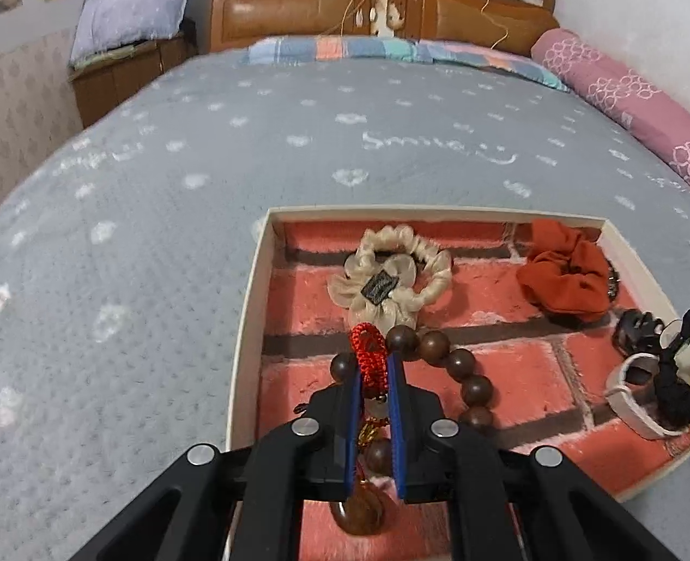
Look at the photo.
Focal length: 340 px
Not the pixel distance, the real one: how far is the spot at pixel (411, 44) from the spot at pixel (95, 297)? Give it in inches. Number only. 50.1
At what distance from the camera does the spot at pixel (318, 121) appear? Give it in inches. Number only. 20.0
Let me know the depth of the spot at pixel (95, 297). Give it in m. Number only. 0.233
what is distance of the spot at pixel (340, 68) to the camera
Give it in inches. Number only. 34.2
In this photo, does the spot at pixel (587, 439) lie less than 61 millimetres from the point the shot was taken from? No
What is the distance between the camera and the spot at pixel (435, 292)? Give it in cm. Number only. 20.4
